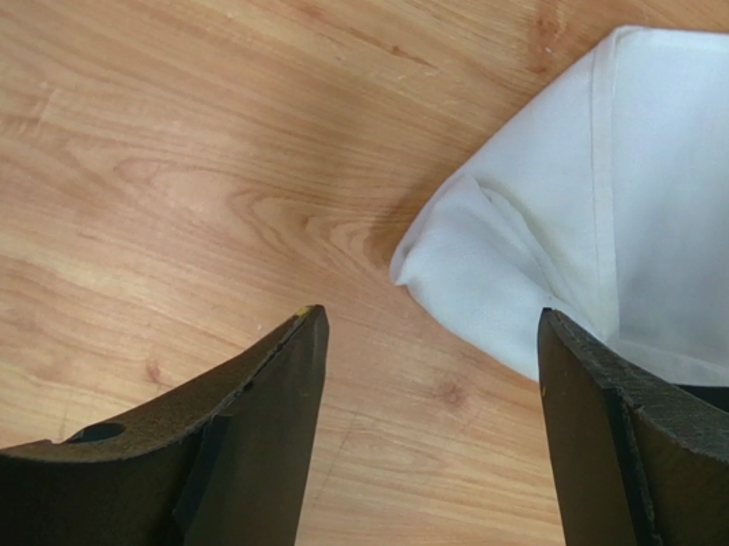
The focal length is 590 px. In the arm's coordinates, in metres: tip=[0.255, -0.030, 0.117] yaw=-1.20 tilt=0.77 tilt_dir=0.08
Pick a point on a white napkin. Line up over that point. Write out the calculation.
White napkin: pixel (623, 214)
Where the gripper would land: (363, 251)
Offset right in the image ≈ 0.127 m
Offset up in the image ≈ 0.015 m
Image right, in the arm's axes = (cos(yaw), sin(yaw)) = (cos(-1.20), sin(-1.20)) = (0.362, -0.932)
Image up, in the arm's axes = (-sin(yaw), cos(yaw)) = (0.932, 0.362)
Move = offset right × image right + offset up × image up = 0.127 × (0.362, -0.932) + 0.015 × (0.932, 0.362) = (0.060, -0.113) m
Goal = tip + move = (0.255, -0.030) + (0.060, -0.113) = (0.315, -0.143) m
Length of the move = √(0.060² + (-0.113)²) = 0.128 m
Lined up before moving (within 0.02 m)? 0.128 ≥ 0.02, so no
